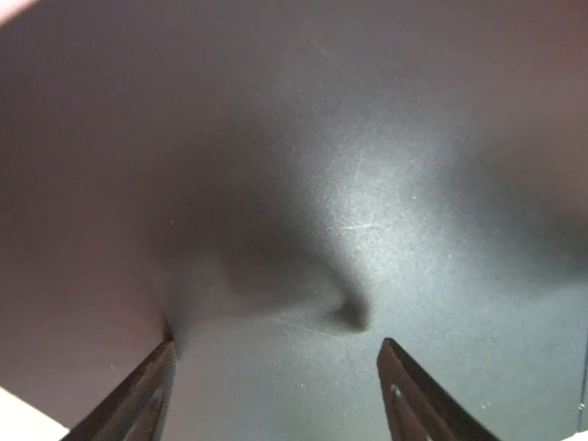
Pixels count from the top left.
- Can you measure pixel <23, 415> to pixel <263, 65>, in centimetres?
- 15.2 centimeters
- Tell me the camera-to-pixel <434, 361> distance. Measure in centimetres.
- 12.3 centimeters
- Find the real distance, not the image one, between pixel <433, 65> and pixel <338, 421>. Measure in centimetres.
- 14.8 centimeters
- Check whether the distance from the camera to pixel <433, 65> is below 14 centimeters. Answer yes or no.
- yes
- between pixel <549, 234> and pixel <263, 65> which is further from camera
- pixel <549, 234>
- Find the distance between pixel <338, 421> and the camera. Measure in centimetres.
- 12.9 centimeters
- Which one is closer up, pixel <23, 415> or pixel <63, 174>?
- pixel <63, 174>
